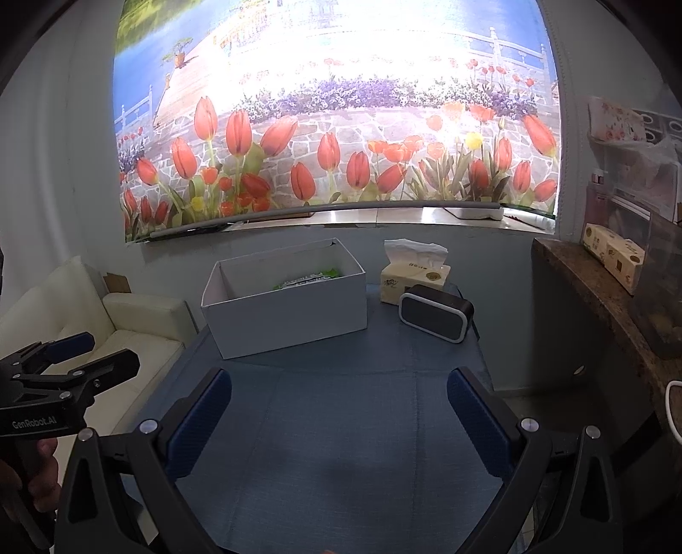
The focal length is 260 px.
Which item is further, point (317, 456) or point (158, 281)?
point (158, 281)

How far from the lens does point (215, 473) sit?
0.848 ft

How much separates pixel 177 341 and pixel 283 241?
2.097 ft

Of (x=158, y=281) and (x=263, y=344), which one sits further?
(x=158, y=281)

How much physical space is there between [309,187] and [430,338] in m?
0.47

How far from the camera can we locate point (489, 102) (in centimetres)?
44.4

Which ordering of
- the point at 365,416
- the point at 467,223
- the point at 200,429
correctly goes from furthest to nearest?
1. the point at 467,223
2. the point at 365,416
3. the point at 200,429

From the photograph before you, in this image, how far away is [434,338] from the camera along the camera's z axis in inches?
17.91

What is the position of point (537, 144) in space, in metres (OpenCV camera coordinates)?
(0.547, -0.410, 0.467)

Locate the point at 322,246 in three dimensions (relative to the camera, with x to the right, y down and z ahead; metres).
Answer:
(-0.035, -0.113, 0.610)

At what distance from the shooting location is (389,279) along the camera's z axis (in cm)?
53.1

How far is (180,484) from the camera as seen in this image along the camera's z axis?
0.771 feet

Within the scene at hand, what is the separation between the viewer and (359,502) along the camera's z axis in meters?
0.23

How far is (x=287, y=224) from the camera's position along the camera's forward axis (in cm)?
72.9

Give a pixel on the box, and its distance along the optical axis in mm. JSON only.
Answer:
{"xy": [286, 311], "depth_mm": 437}

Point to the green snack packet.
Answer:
[309, 279]

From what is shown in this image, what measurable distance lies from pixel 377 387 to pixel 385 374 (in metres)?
0.03

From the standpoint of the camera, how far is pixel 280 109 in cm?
52.3
